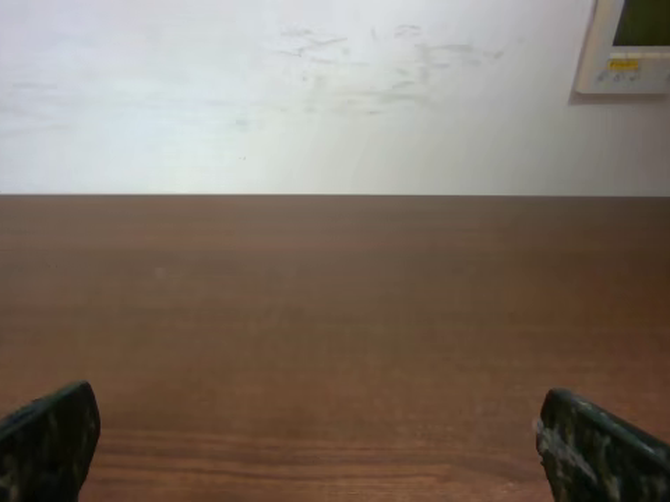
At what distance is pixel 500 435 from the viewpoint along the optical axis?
29.5cm

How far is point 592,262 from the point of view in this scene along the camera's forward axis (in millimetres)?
492

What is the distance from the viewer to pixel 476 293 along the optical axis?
1.434 feet

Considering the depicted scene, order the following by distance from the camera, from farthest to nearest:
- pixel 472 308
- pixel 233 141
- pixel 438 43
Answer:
pixel 233 141 → pixel 438 43 → pixel 472 308

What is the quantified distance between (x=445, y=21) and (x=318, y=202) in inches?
10.60

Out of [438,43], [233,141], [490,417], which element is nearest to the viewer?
[490,417]

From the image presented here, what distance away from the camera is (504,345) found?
14.71 inches

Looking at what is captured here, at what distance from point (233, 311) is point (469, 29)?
1.409ft

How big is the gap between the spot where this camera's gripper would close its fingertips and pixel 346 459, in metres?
0.205

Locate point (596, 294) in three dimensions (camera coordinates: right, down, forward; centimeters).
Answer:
(25.1, 4.2, 44.0)

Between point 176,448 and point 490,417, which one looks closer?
point 176,448

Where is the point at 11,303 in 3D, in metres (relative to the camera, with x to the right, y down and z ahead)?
(-0.300, 0.049, 0.409)

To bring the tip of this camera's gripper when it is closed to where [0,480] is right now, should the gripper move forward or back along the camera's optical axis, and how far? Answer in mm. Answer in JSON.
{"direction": "back", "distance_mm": 31}

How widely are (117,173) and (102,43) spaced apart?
0.165 m

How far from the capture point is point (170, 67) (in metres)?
0.550

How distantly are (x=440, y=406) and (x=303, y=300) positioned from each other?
0.160 metres

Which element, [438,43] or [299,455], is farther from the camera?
[438,43]

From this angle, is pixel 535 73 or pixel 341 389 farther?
pixel 535 73

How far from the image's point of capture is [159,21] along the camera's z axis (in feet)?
1.721

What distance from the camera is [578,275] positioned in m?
0.469

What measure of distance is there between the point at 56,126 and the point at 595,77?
688 millimetres

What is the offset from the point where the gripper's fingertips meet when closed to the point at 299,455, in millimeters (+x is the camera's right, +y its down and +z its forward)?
(-19, 92, 184)

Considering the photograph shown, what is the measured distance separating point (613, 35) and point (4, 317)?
71.3 cm

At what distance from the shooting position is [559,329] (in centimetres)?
39.2

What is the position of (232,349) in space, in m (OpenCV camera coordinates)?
(-0.083, 0.079, 0.362)

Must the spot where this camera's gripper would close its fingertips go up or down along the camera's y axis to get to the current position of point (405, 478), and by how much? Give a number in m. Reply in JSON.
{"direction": "down", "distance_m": 0.100}

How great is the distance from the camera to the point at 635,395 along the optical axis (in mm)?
329
